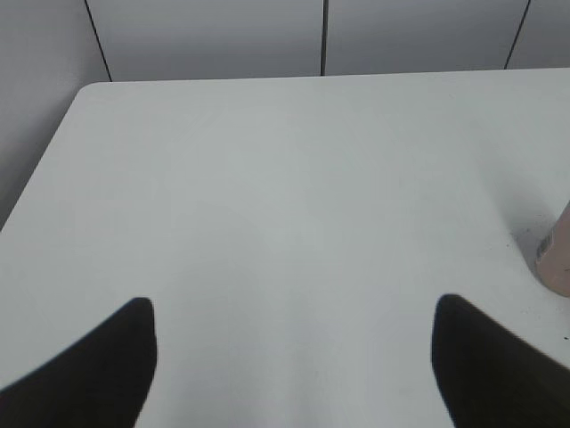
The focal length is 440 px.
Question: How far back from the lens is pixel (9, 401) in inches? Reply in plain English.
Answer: Roughly 2.9 inches from the viewpoint.

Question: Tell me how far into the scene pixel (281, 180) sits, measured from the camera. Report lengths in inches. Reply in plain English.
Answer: Estimated at 20.2 inches.

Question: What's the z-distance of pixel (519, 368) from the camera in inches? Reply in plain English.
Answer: Approximately 3.2 inches.

